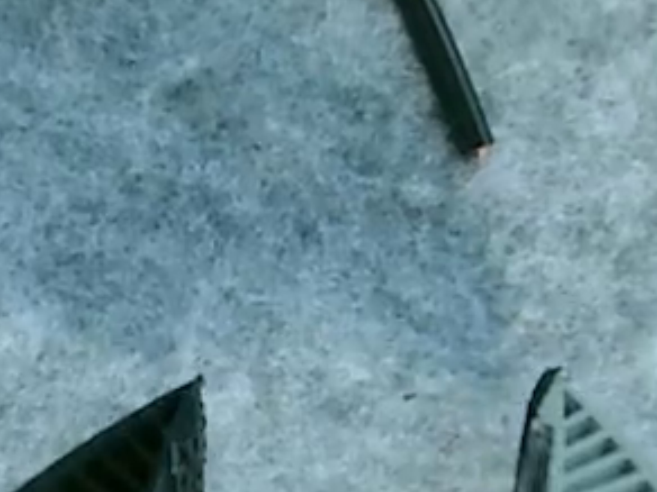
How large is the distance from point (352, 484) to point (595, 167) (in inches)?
2.01

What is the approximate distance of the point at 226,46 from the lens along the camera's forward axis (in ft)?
0.418

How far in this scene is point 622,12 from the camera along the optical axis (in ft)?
0.423

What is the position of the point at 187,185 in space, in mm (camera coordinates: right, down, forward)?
(-18, -8, 128)

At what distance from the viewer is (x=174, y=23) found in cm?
12.7

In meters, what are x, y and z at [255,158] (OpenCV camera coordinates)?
(-0.009, -0.011, 0.129)

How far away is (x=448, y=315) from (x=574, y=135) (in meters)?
0.027

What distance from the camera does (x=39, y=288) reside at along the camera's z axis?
128mm

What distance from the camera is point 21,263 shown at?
127 mm

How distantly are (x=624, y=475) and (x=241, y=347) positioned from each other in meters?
0.049

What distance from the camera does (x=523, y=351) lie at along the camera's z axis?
0.133 meters

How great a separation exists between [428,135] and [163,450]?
5.1cm

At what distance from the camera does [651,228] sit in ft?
0.433

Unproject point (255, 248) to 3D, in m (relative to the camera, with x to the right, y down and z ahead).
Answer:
(-0.009, 0.000, 0.129)

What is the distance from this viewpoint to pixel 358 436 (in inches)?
5.19

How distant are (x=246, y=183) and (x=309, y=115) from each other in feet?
0.038

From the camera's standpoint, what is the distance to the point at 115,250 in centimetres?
12.8
